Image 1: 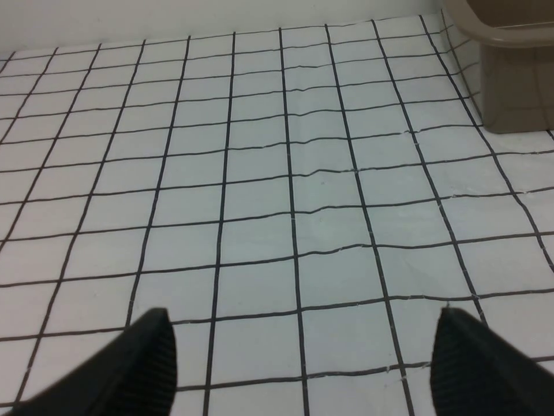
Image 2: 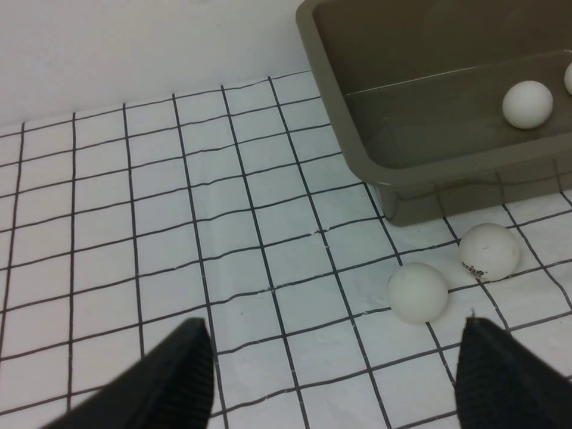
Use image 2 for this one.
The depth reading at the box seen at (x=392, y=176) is 0.329 m.
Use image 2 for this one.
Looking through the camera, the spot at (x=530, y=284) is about 0.369 m away.
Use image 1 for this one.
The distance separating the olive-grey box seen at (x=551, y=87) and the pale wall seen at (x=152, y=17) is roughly 0.401 m.
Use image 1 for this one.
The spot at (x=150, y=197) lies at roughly 0.374 m from the camera.
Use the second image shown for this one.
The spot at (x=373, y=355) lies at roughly 0.352 m from the camera.
